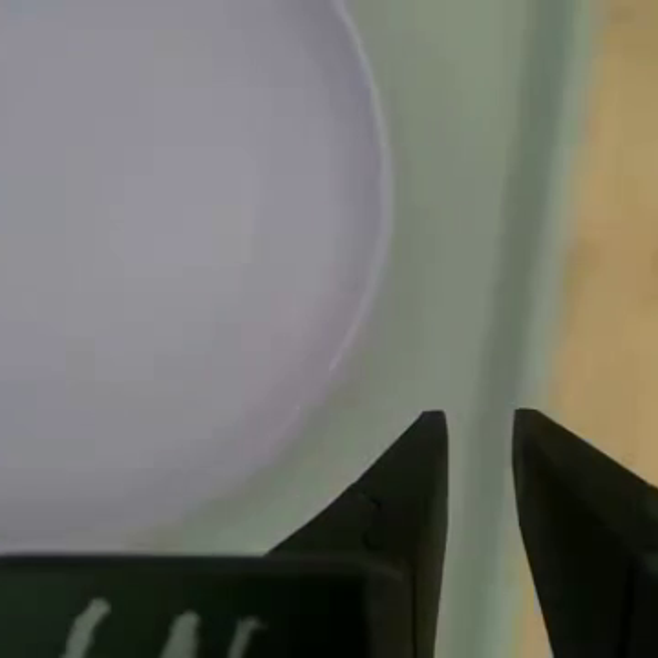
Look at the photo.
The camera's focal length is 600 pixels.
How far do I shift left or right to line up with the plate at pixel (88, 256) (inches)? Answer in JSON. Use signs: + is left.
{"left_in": 5.3}

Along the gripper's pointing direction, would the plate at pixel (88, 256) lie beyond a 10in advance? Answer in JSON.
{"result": false}

